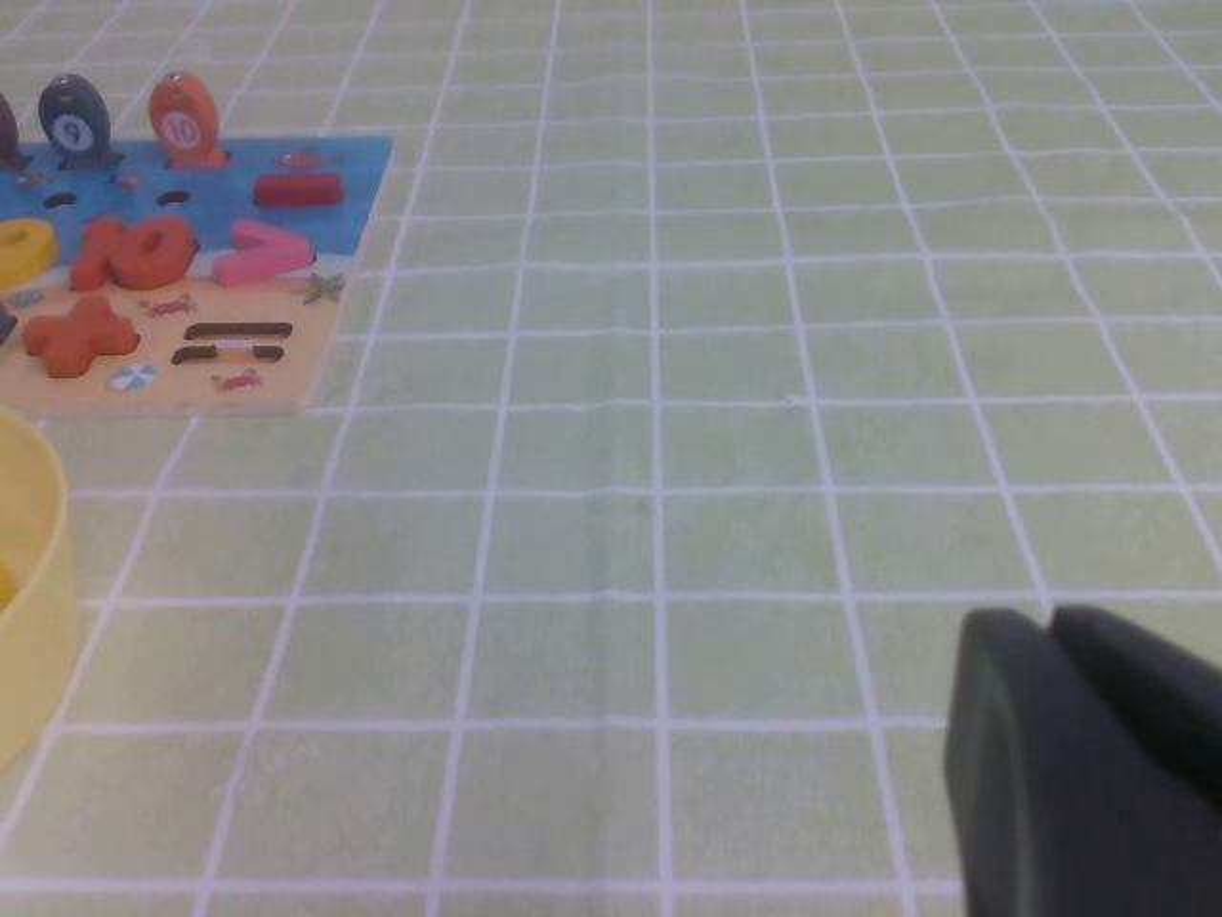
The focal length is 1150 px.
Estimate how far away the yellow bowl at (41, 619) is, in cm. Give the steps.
True size ≈ 7.0 cm
Edges: (40, 434), (40, 728)
Apparent size = 728 − 434 = 294 px
Depth = focal length × true size / apparent size = 1150 × 7.0 / 294 = 27.4 cm
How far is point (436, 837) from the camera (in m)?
0.25
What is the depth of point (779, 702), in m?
0.27
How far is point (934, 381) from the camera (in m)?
0.36
